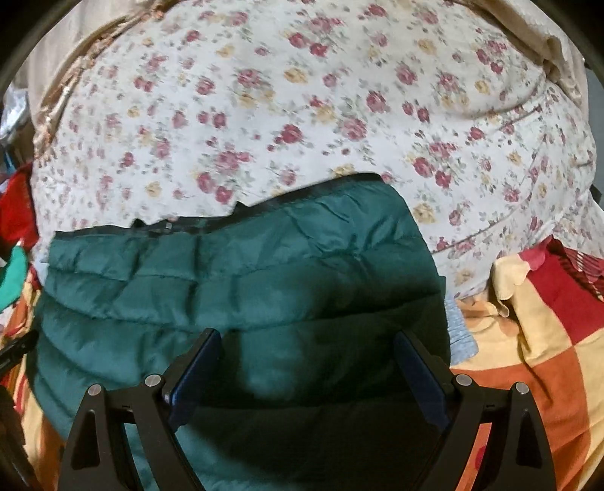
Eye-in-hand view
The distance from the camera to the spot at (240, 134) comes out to 23.8cm.
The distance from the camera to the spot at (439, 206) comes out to 22.8cm.
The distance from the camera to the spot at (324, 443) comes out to 8.4cm.
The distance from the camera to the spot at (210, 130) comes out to 23.6cm.
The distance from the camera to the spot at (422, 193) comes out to 23.0cm.
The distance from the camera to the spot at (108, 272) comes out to 15.3cm.
